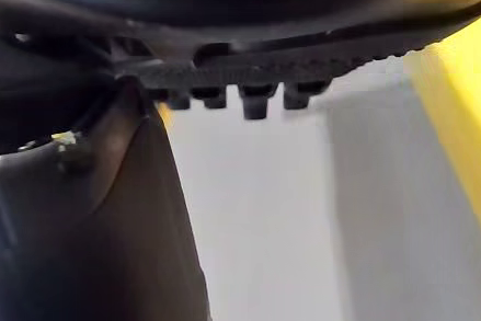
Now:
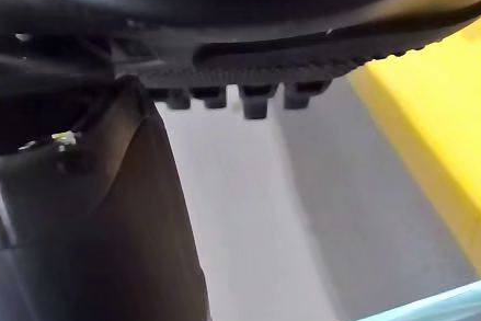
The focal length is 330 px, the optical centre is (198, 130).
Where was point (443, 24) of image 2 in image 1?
on the gripper
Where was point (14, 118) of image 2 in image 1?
on the gripper
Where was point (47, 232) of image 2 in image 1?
on the gripper
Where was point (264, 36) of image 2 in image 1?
on the gripper
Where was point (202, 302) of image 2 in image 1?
on the gripper
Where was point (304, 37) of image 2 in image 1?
on the gripper
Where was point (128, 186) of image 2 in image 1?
on the gripper
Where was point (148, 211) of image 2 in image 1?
on the gripper
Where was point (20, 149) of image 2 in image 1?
on the gripper
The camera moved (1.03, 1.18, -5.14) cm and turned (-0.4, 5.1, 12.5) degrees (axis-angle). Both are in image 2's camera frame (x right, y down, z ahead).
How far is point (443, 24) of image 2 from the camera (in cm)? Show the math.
In image 1: it moves with the camera, so can't triangulate
Depth ≈ 6.8 cm
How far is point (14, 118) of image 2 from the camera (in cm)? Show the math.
In image 1: it moves with the camera, so can't triangulate
Depth ≈ 6.3 cm
